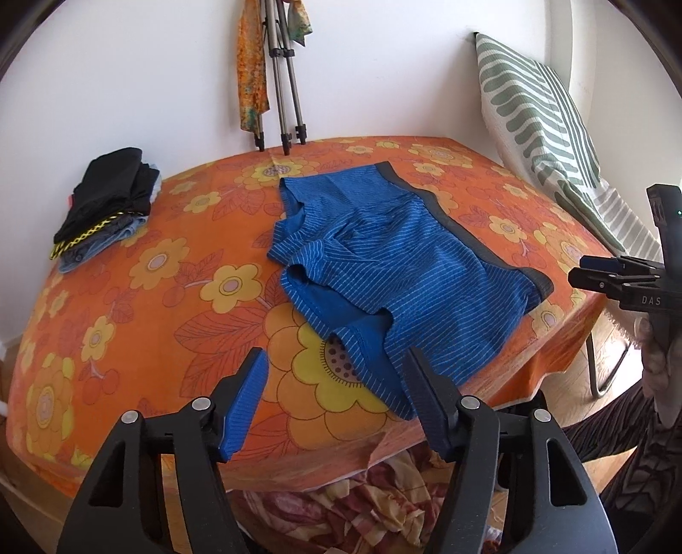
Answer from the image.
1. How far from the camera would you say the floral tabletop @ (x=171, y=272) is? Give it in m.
0.286
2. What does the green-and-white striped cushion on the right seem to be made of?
It seems to be made of fabric.
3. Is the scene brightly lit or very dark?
Brightly lit
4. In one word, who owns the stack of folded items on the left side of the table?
Unknown
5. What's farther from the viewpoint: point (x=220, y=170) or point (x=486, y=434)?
point (x=220, y=170)
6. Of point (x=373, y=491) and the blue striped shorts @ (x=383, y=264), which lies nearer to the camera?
blue striped shorts @ (x=383, y=264)
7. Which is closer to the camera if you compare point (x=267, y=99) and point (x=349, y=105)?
point (x=267, y=99)
